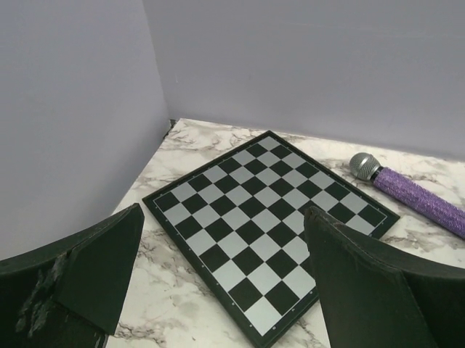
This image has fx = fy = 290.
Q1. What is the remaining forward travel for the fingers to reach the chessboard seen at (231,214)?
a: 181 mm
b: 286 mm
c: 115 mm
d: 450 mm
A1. a

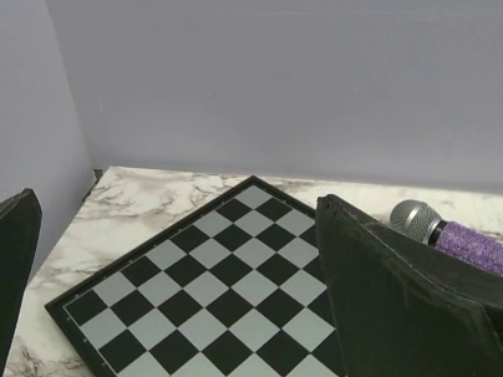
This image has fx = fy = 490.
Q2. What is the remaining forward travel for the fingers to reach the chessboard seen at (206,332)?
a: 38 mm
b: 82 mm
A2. b

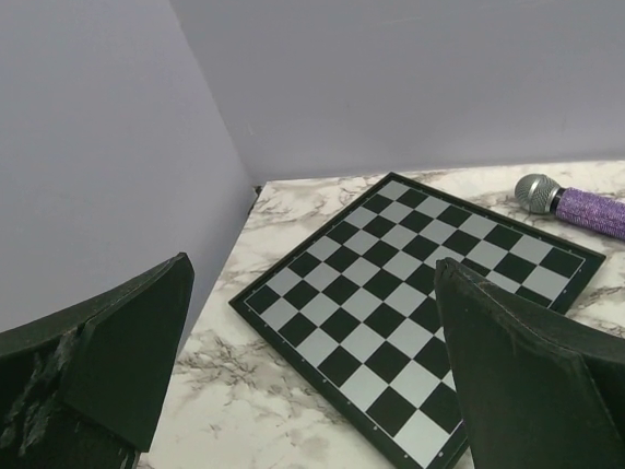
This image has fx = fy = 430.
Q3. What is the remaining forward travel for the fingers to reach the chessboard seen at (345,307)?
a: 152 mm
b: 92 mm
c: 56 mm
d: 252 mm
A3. a

